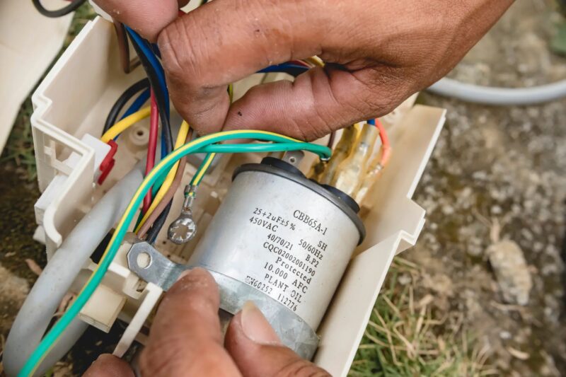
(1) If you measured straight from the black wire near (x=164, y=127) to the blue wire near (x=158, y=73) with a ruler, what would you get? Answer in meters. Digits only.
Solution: 0.020
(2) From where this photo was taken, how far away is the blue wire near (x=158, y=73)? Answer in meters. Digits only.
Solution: 0.302
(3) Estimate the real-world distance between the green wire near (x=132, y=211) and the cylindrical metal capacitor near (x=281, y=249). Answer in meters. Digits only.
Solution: 0.052
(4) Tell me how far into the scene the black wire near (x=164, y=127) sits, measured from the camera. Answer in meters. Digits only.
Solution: 0.306
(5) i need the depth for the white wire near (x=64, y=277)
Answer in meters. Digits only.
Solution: 0.272
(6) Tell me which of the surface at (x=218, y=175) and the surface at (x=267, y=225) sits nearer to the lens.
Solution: surface at (x=267, y=225)
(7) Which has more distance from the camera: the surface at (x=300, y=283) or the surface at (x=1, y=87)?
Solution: surface at (x=1, y=87)
